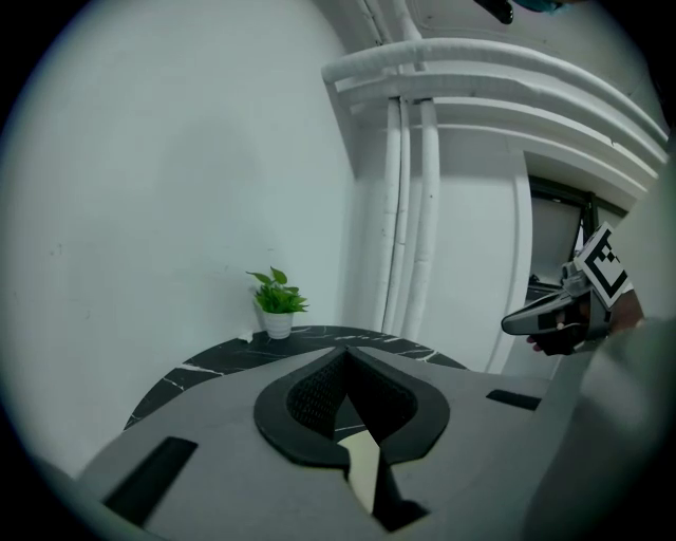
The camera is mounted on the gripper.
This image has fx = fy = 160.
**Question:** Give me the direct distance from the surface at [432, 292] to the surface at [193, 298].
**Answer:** 1.025m

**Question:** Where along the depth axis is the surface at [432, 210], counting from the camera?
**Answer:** 0.646m

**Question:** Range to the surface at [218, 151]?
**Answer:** 0.298m

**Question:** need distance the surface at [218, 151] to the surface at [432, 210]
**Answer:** 0.815m

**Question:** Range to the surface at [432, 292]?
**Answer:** 0.827m

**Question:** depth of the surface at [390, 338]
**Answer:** 0.558m

